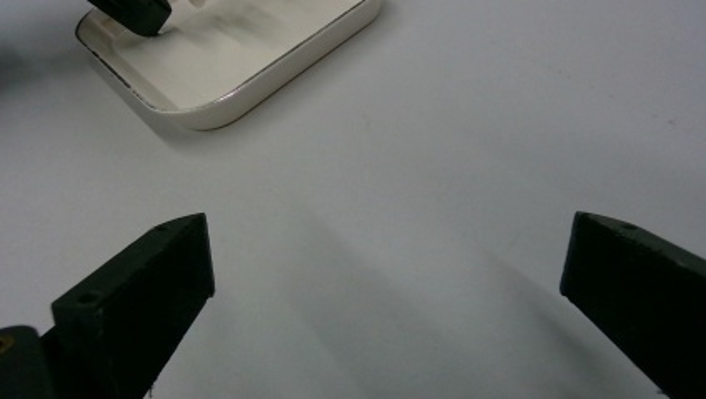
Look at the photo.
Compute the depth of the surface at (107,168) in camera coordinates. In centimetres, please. 17.0
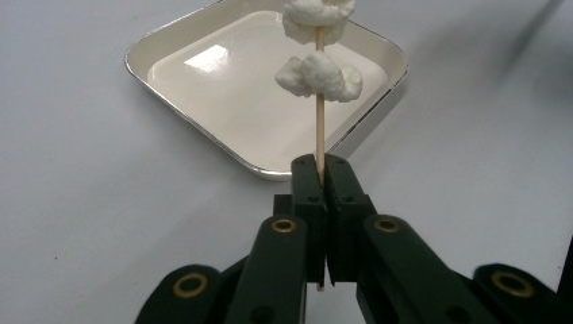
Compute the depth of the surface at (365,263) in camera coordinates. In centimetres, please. 6.8
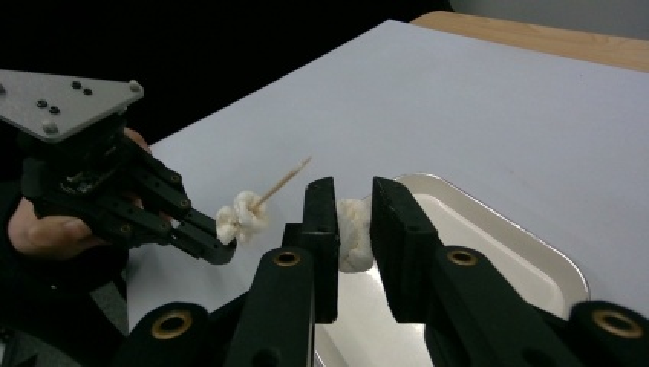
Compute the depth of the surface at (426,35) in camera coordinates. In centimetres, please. 49.3
